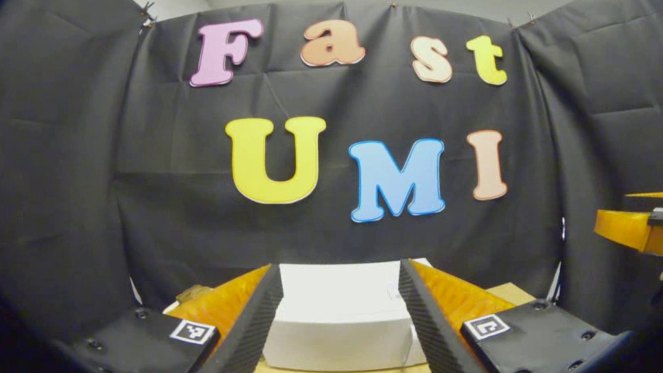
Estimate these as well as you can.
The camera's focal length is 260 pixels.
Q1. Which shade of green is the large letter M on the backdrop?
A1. The letter M is blue, not green.

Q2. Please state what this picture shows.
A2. The picture shows a gripper with two open jaws facing a white, box-shaped object, with colourful letters on a black cloth behind it.

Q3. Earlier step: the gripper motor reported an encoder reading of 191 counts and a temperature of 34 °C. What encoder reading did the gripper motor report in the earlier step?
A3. The gripper motor reported an encoder reading of 191 counts.

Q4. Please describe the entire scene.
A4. A black cloth backdrop carries colourful letters reading "Fast UMI" in two rows. In front of it is a white, box-shaped object, seen between the jaws of a gripper with orange parts and black-and-white square markers. Part of another orange and black object is visible at the right edge.

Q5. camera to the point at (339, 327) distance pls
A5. Somewhere near 41.9 cm.

